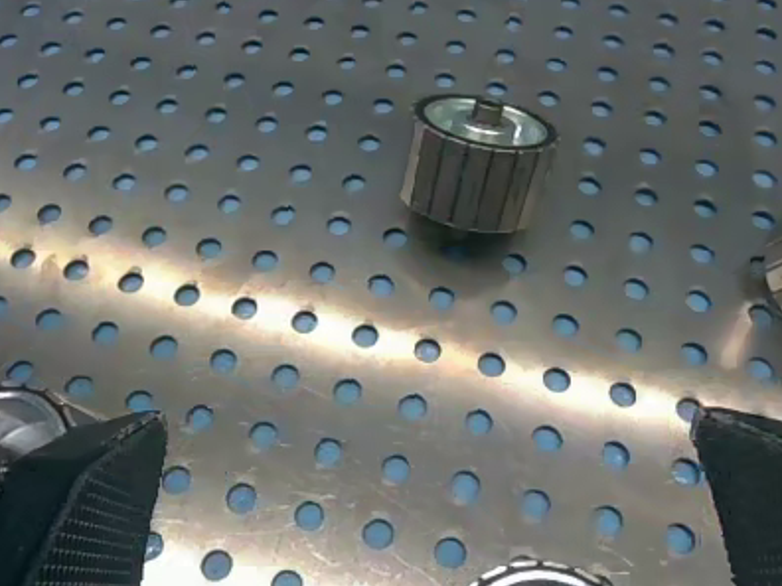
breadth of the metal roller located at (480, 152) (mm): 36
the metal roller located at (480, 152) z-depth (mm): 199
